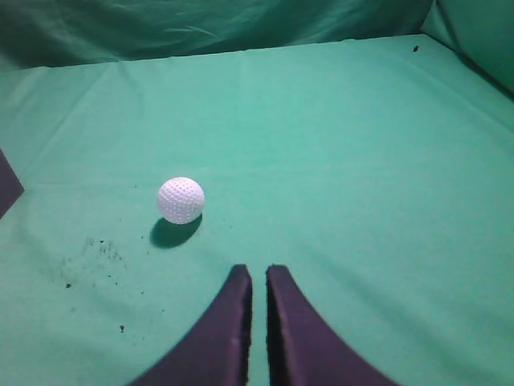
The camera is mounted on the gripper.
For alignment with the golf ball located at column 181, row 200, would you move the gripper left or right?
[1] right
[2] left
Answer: 2
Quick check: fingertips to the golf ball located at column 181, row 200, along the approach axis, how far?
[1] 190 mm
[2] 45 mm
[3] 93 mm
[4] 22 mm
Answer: 1
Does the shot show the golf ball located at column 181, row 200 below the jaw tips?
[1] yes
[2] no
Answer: 2
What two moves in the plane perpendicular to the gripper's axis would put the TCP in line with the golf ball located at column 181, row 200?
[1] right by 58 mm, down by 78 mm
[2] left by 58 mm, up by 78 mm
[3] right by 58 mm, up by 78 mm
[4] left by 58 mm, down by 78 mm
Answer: 4
